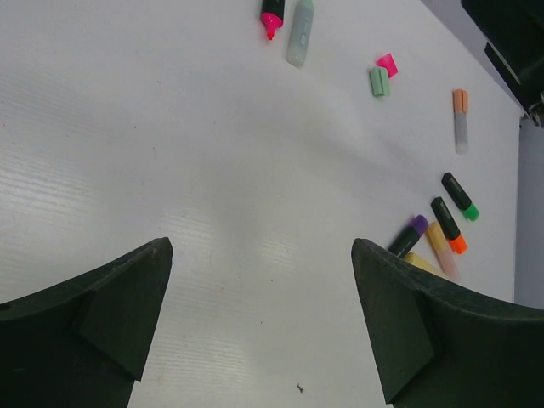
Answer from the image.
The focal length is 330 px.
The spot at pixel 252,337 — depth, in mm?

338 millimeters

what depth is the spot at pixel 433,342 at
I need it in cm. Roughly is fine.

8 centimeters

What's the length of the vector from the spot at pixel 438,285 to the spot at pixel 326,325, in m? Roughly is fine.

0.33 meters

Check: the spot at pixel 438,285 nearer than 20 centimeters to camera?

Yes

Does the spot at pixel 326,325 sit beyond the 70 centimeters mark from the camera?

No

